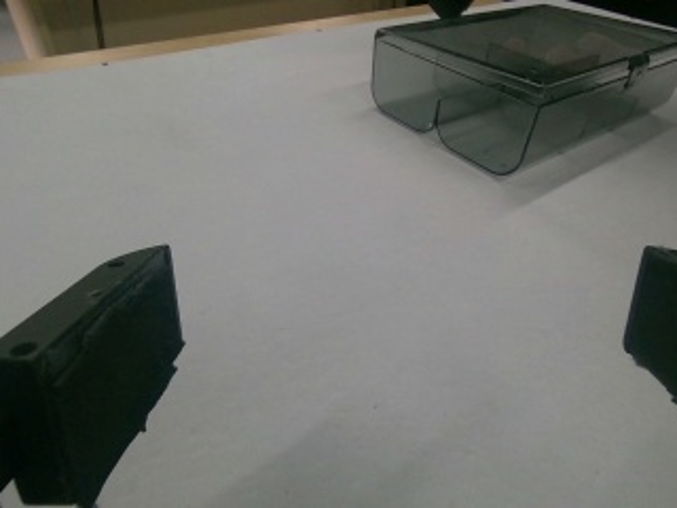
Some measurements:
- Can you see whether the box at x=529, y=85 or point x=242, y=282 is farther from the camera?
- I'd go with the box at x=529, y=85.
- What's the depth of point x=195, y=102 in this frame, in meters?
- The camera is 0.316 meters from point x=195, y=102.
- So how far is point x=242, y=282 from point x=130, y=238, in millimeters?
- That's roughly 58 millimeters.
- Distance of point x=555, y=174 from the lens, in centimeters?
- Close to 25.7 centimeters.
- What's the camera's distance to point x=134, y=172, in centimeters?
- It's 24.2 centimeters away.
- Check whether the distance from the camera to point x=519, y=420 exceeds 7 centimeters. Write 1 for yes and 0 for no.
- 1
